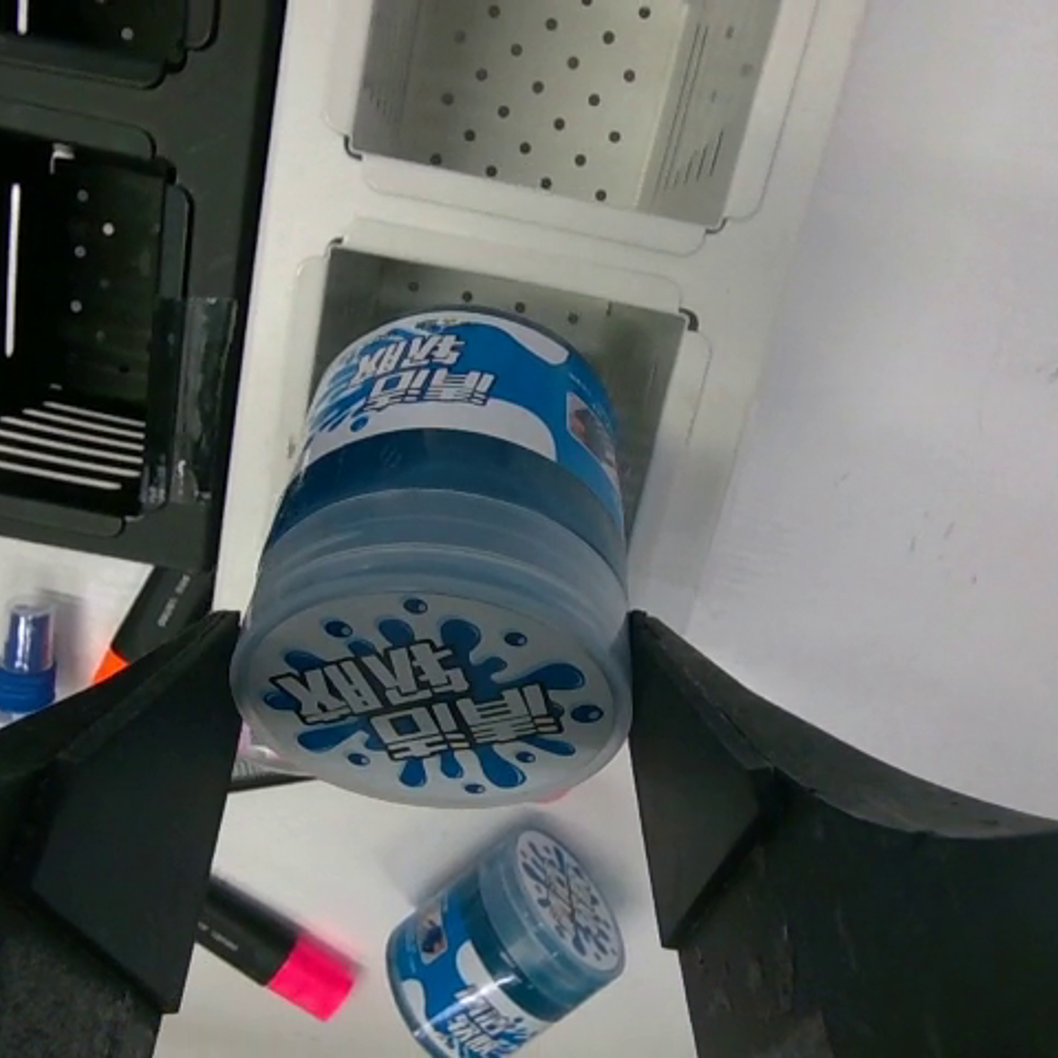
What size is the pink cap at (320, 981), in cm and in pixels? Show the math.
Actual size ~ 3.2 cm
Opposite edges: (286, 961), (347, 997)
Apparent size = sqrt((347 - 286)**2 + (997 - 961)**2) = 71 px
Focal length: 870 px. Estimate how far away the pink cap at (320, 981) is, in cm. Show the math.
Depth = focal length * actual size / apparent size = 870 * 3.2 / 71 = 39.2 cm
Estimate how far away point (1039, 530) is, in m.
0.319
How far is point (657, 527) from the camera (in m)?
0.189
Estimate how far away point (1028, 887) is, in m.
0.045
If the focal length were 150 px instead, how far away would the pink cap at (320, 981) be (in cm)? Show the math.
Depth = focal length * actual size / apparent size = 150 * 3.2 / 71 = 6.8 cm
